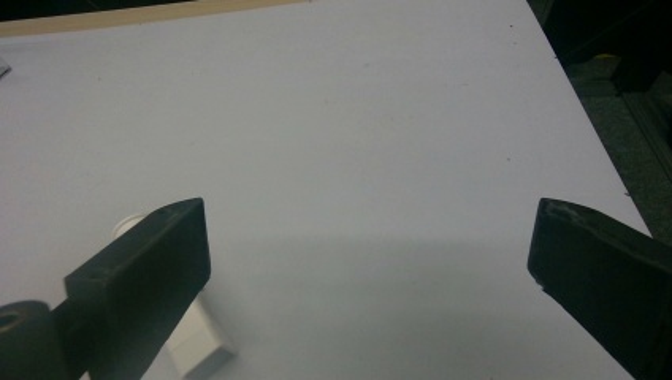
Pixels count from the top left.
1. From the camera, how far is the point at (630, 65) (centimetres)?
about 103.9 cm
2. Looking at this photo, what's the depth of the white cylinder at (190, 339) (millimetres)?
about 145 mm
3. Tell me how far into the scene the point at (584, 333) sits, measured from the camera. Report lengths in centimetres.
about 14.2 cm
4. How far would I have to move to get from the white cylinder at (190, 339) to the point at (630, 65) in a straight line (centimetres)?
about 138.0 cm
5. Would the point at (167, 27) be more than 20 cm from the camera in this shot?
yes
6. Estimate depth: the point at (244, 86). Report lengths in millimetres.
about 282 mm
